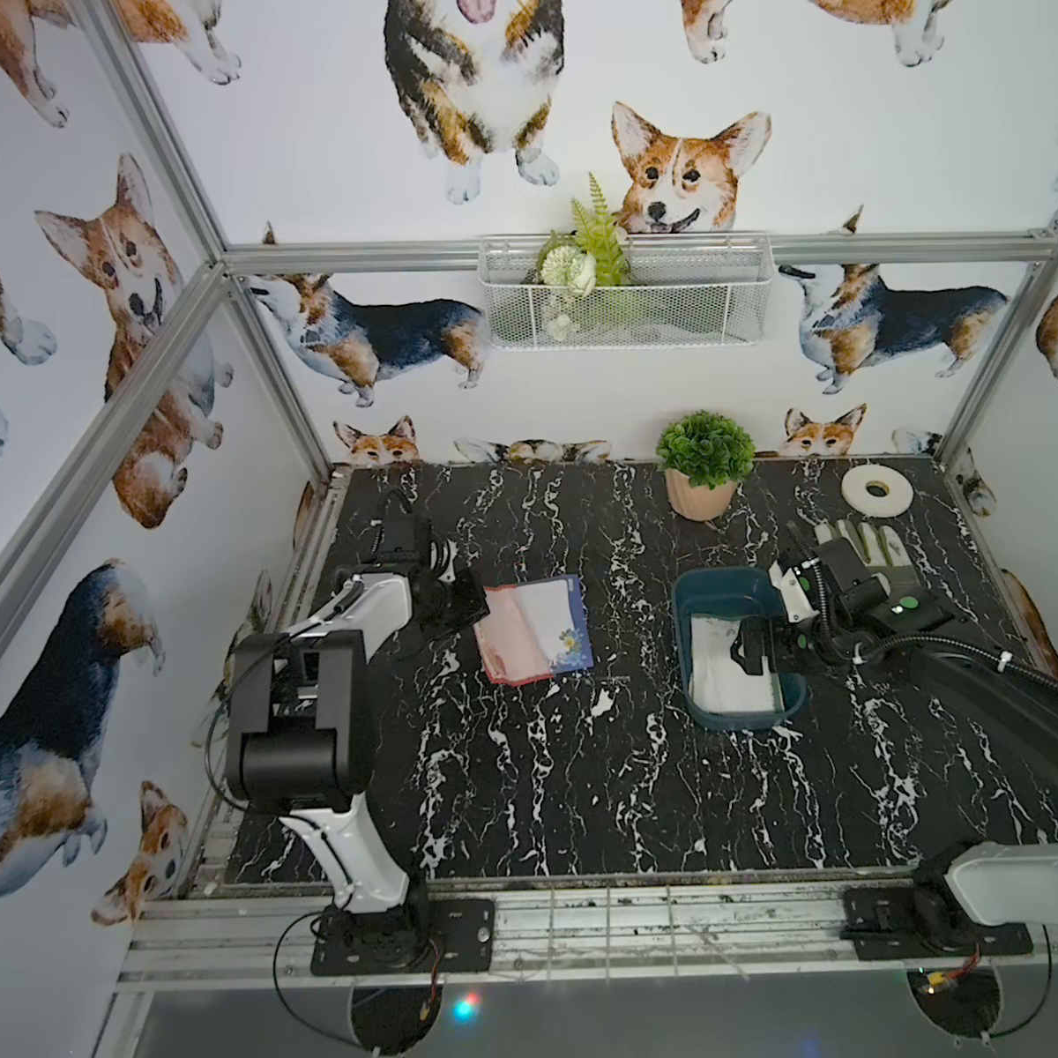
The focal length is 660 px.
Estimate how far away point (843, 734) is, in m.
0.91
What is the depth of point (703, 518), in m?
1.15
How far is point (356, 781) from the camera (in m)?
0.50
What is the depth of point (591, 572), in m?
1.08
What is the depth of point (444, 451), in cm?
125.8
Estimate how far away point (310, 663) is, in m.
0.53
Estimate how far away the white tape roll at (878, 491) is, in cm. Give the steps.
Edges: (841, 491), (914, 491)
Actual span ≈ 13.2 cm
Span in pixels = 914 - 841 = 73 px
Depth = focal length · actual span / span in pixels = 660 · 13.2 / 73 = 119.3 cm
